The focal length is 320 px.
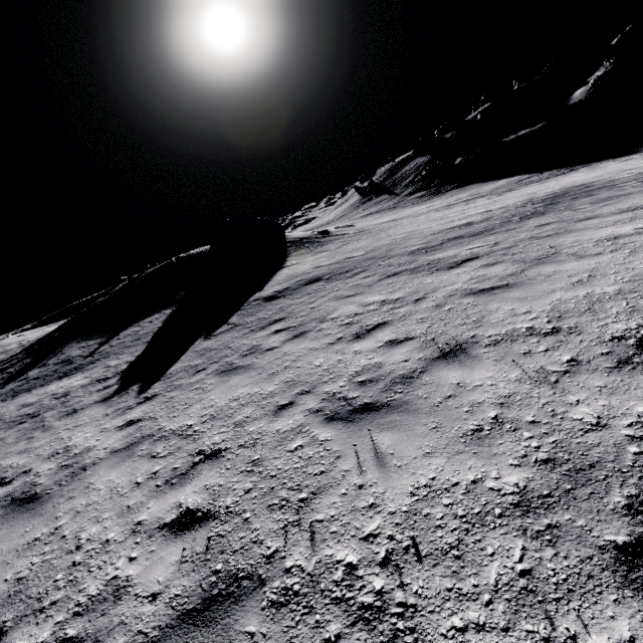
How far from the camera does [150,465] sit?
5020 mm

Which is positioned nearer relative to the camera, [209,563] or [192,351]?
[209,563]

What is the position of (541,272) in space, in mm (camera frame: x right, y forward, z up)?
(4518, 6617, 1003)

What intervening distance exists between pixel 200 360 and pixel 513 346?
784 centimetres

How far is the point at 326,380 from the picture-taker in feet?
18.2

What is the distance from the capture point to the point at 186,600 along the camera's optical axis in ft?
9.19

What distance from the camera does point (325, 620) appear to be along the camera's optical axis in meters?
2.30

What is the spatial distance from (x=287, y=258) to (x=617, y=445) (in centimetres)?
2066

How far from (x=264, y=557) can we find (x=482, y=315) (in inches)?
193

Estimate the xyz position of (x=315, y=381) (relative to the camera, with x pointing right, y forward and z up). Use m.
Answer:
(-0.10, 5.64, -1.05)

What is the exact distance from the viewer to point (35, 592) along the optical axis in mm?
3486

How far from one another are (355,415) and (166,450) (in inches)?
128

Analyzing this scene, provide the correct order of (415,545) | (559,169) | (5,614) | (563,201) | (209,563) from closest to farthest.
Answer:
(415,545) < (209,563) < (5,614) < (563,201) < (559,169)

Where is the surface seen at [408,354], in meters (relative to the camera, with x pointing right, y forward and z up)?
(1.45, 5.37, -0.55)

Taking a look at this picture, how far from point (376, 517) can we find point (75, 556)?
3.63 metres

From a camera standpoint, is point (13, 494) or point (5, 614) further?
point (13, 494)

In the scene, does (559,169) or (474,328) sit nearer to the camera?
(474,328)

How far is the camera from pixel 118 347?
1487 cm

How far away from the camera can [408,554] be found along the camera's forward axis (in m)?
2.51

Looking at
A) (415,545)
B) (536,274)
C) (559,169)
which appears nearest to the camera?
(415,545)

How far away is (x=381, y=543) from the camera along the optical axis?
266 cm

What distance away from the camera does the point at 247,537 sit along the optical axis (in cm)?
318

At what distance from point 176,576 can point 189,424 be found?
3.00 m
